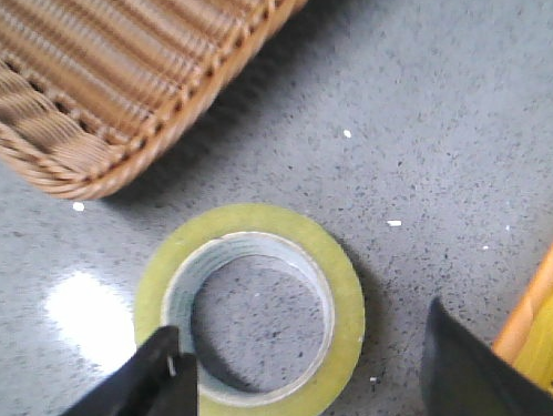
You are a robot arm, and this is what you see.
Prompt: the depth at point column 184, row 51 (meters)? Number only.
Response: 0.337

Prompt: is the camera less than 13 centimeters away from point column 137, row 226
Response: Nope.

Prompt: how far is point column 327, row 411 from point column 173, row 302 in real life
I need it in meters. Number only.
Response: 0.101

